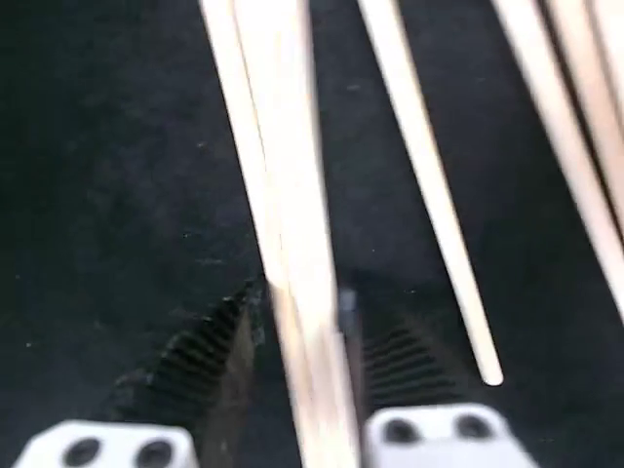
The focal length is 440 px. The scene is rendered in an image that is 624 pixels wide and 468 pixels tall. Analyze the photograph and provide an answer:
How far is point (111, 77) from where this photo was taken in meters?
0.097

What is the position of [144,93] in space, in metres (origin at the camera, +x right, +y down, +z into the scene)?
(-0.036, -0.030, 0.098)

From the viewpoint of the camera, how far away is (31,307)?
12.1cm

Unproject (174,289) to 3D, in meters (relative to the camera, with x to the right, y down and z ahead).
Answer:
(-0.036, 0.017, 0.119)

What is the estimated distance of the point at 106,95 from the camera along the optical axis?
0.323 ft

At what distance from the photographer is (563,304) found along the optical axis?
12.3 centimetres

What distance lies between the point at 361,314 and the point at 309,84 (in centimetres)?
5.5

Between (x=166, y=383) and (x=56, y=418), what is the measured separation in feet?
0.243

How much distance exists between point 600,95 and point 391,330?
0.071 metres

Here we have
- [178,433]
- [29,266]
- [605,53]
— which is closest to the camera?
[178,433]

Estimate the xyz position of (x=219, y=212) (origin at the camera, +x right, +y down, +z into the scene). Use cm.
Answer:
(-2.2, -0.4, 11.0)

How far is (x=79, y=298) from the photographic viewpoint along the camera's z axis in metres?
0.120

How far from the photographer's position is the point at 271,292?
115mm

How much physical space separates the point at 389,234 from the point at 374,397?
1.64 inches

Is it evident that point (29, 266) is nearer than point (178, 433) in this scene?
No

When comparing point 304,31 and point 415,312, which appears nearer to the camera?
point 304,31

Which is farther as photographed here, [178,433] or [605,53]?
[605,53]

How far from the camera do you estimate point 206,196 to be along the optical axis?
108 mm

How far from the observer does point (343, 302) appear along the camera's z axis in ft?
0.377

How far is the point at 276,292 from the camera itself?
0.375ft

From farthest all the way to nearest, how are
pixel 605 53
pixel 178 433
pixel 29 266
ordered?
pixel 29 266
pixel 605 53
pixel 178 433

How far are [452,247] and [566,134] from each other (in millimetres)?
37

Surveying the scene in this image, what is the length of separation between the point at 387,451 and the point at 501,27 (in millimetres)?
86
